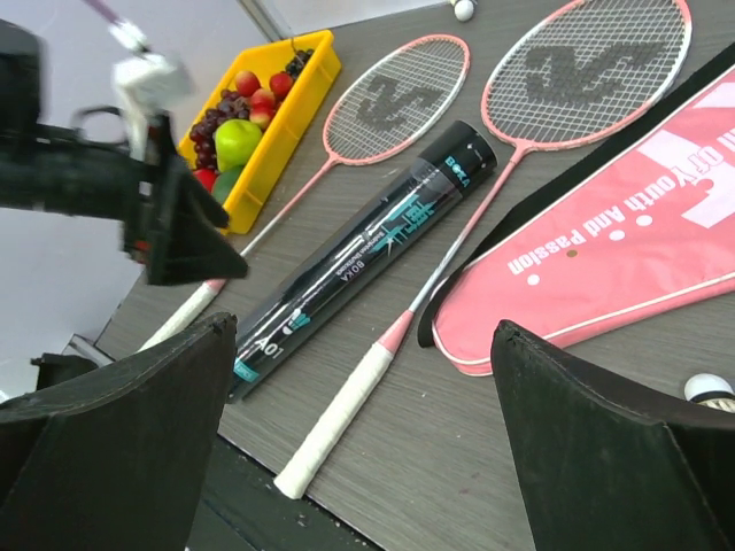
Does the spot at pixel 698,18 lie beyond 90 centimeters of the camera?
No.
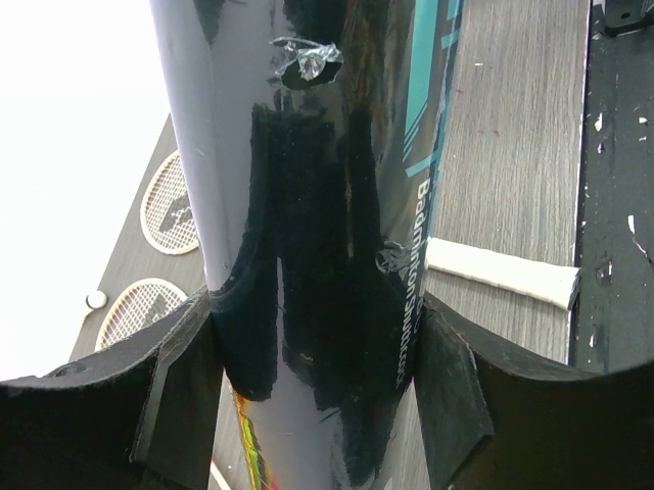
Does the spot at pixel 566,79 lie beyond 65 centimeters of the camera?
No.
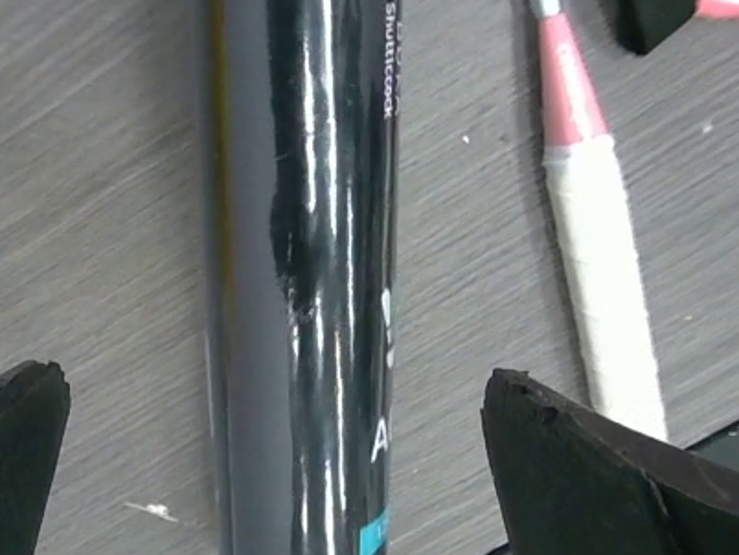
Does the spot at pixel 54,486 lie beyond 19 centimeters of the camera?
Yes.
